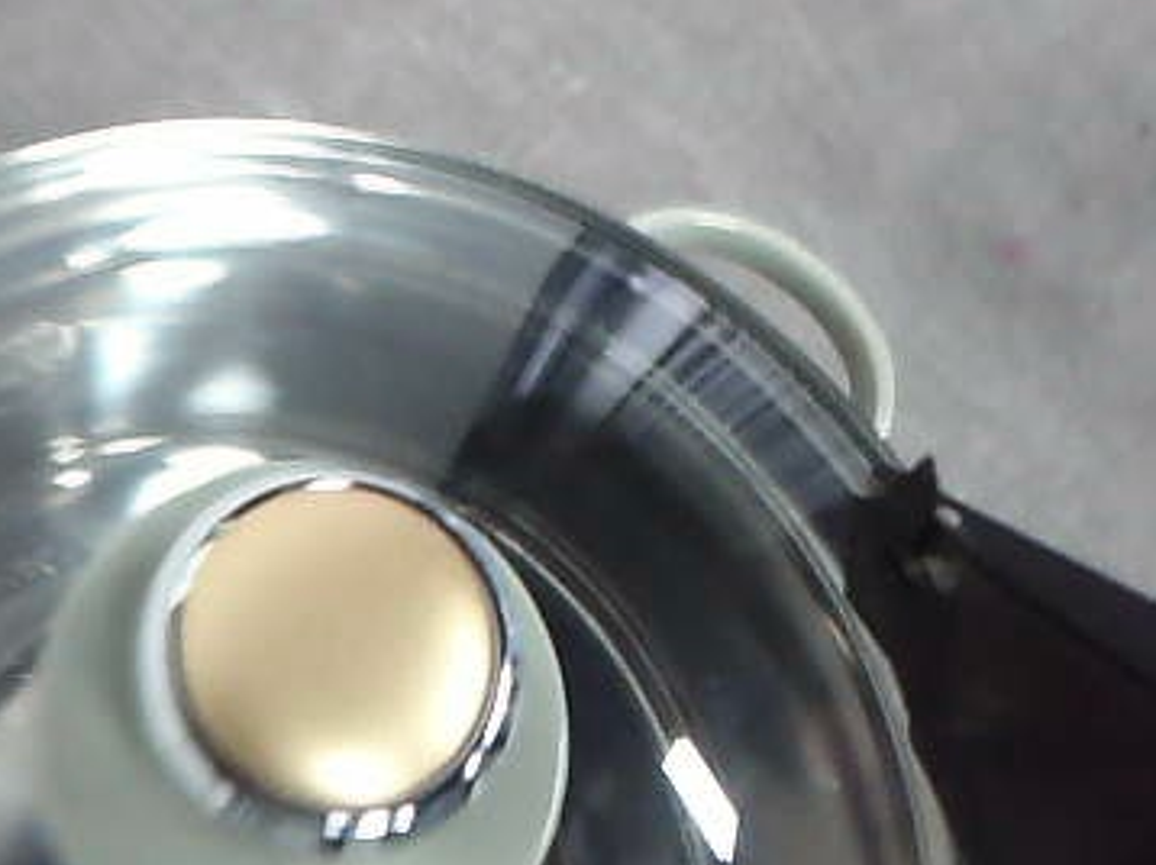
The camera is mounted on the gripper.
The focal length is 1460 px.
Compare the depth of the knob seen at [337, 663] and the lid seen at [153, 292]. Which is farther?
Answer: the lid
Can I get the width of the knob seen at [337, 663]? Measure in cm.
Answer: 4.2 cm
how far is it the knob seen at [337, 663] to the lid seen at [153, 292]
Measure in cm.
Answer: 13.1 cm
